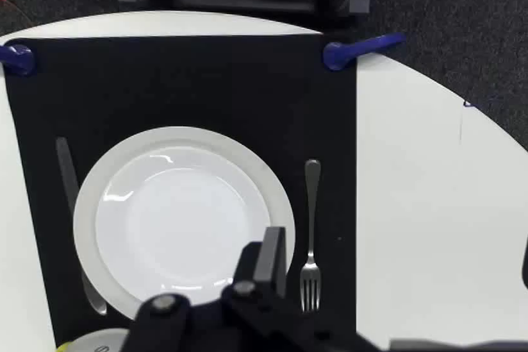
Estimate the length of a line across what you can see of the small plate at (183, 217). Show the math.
True span ≈ 23.8 cm
Edges: (82, 266), (268, 166)
Span in the image = √((268 − 82)² + (266 − 166)²) = 211 px
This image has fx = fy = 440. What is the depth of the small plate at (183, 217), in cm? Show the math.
Depth = focal length × true span / span in the image = 440 × 23.8 / 211 = 49.6 cm
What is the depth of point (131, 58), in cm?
46.8
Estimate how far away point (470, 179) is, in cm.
52.8
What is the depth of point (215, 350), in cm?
11.0
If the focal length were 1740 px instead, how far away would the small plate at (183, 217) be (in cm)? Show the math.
Depth = focal length × true span / span in the image = 1740 × 23.8 / 211 = 196.3 cm
